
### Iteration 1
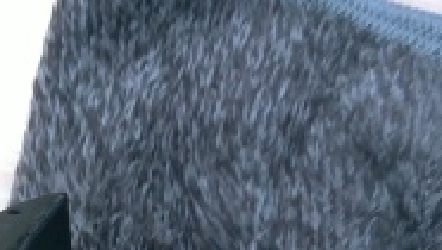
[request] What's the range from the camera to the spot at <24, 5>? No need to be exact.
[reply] Close to 0.16 meters.

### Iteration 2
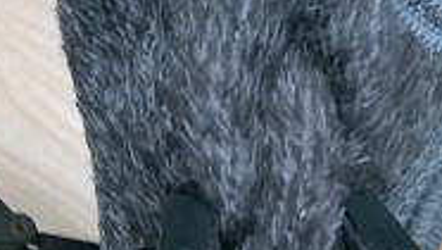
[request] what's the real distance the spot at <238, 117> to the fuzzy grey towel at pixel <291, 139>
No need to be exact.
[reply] 0.01 meters
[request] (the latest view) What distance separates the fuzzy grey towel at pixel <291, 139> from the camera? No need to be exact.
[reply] It's roughly 0.09 meters from the lens.
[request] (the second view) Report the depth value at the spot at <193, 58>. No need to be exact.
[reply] I'd estimate 0.09 meters.
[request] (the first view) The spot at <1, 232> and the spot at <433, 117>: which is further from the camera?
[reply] The spot at <433, 117> is deeper.
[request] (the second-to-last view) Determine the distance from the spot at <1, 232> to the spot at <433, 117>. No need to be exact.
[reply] ~0.09 meters
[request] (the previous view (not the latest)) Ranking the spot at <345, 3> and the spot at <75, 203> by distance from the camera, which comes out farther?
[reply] the spot at <345, 3>
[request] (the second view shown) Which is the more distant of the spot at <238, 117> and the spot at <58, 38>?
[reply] The spot at <58, 38> is farther.
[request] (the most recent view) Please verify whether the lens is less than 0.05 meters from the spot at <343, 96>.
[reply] No.
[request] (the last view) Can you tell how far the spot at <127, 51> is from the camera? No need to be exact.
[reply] 0.10 meters, roughly.
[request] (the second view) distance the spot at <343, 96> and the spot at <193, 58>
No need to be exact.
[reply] I get 0.03 meters.
